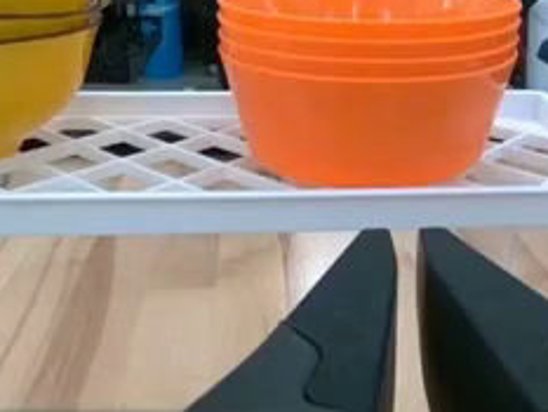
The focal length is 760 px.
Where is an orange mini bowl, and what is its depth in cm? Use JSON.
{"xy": [389, 1], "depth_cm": 35.0}
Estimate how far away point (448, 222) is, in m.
0.27
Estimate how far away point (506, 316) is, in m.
0.08
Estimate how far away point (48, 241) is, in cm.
56.2
